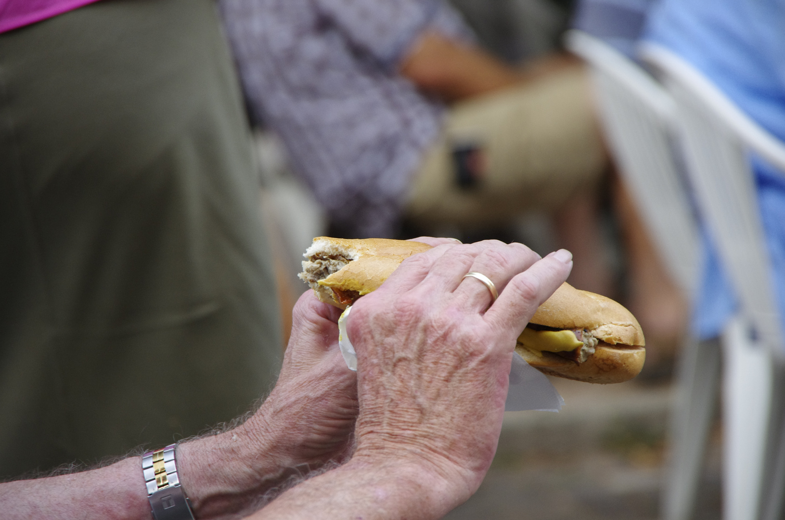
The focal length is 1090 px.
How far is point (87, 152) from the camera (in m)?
0.72
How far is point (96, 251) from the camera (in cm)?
74.2
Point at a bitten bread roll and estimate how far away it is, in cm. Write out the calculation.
Location: (542, 343)
Endpoints: (306, 253), (645, 357)
Size in pixels = sqrt((645 - 306)^2 + (357 - 253)^2) = 355 px
Real size: about 19.5 cm
Depth = focal length * real size / size in pixels = 1090 * 19.5 / 355 = 59.9 cm
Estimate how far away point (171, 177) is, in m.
0.74
